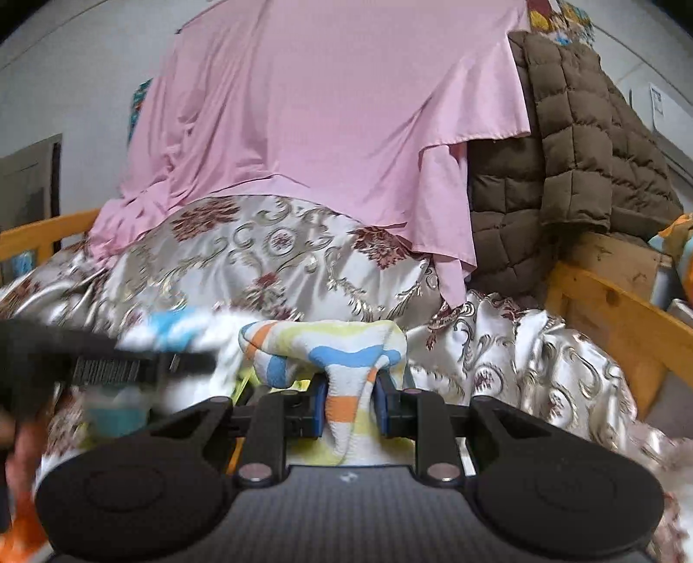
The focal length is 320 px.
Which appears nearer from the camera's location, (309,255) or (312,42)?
(309,255)

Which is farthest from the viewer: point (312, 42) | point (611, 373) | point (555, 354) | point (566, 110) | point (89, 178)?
point (89, 178)

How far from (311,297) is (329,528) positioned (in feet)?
1.52

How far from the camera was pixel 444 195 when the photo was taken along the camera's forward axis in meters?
0.59

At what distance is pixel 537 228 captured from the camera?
0.51 m

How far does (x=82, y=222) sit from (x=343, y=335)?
87.3 centimetres

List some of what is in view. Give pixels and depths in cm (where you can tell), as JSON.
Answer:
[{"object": "white cloth", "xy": [182, 325]}, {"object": "wooden bed rail", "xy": [624, 321], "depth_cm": 32.4}, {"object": "pink sheet", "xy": [329, 121], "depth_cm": 82.9}, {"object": "brown quilted jacket", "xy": [576, 147], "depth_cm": 39.3}]

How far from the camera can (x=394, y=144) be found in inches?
33.17

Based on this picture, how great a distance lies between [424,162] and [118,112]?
120.0 centimetres

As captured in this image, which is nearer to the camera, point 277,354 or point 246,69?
point 277,354

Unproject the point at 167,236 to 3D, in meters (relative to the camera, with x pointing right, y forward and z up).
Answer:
(-0.364, 0.557, 0.129)

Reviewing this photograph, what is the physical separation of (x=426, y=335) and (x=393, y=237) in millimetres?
250

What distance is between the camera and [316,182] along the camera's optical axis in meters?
0.85

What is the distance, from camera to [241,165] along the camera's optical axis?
2.879ft

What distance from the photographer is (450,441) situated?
6.8 cm

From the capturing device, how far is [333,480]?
0.05 meters

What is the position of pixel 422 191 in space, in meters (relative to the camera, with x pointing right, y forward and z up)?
(0.146, 0.617, 0.223)

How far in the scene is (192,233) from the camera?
555mm
